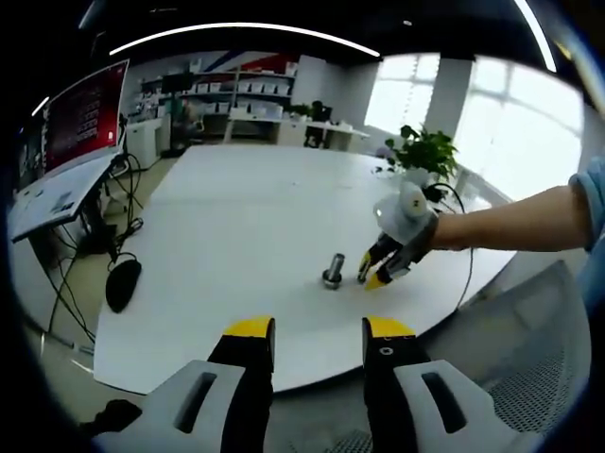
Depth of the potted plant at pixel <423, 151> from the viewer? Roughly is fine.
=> 86 cm
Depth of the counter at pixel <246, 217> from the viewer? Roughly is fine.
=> 48 cm
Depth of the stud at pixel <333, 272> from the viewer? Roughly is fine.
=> 34 cm
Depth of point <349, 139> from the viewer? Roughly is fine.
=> 305 cm
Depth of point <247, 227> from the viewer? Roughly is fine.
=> 45 cm
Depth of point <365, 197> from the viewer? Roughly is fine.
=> 72 cm
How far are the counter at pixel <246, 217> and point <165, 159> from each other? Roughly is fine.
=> 372 cm
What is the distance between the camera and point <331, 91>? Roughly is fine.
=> 458 cm
